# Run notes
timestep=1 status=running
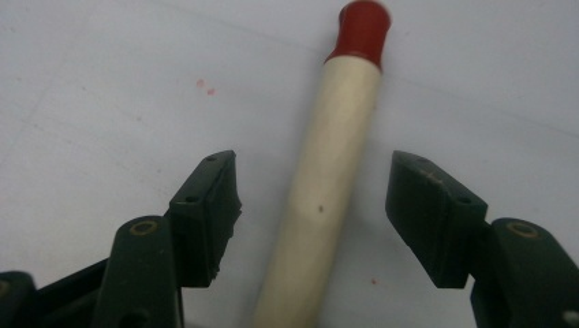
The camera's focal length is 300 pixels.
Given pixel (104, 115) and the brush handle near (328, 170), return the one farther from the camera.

pixel (104, 115)

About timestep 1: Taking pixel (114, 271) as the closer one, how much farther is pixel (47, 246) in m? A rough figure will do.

0.06

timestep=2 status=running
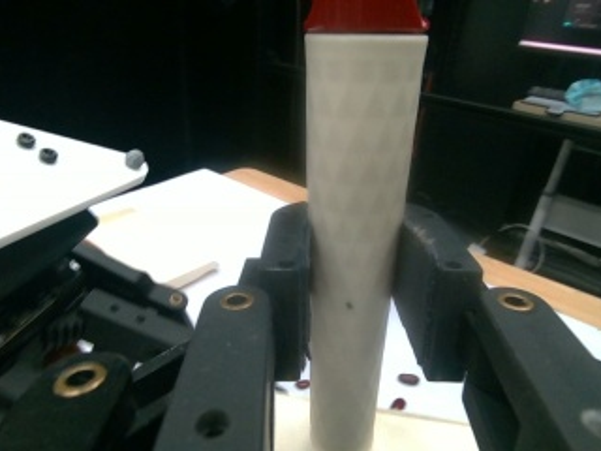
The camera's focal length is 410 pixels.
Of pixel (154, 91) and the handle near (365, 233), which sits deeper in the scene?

pixel (154, 91)

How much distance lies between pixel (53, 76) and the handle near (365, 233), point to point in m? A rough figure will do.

1.17

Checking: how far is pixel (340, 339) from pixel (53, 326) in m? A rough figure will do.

0.11

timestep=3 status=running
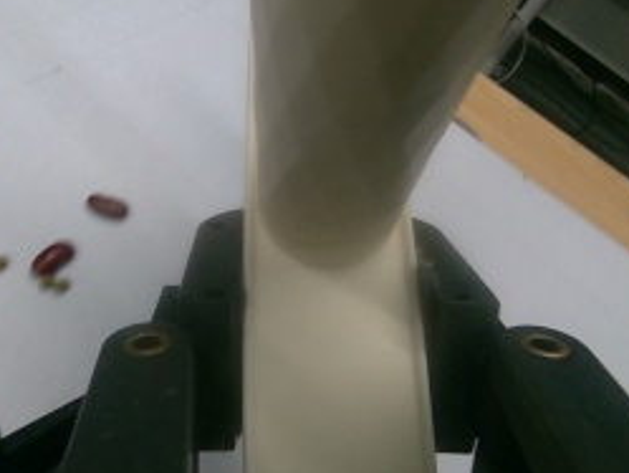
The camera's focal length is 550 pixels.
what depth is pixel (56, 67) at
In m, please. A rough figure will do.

0.24

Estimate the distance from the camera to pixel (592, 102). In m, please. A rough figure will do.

1.60

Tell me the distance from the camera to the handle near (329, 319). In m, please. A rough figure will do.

0.09

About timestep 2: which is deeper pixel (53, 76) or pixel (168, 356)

pixel (53, 76)

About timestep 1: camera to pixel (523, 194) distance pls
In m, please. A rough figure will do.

0.13

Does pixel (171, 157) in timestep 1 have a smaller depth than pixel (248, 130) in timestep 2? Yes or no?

Yes.

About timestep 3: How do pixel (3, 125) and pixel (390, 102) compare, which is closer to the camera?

pixel (390, 102)

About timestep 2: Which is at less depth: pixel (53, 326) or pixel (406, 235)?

pixel (406, 235)

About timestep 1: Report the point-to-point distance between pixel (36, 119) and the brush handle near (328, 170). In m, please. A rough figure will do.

0.13

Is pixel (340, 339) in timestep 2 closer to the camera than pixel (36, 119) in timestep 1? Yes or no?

Yes.

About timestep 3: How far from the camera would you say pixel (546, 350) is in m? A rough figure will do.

0.08

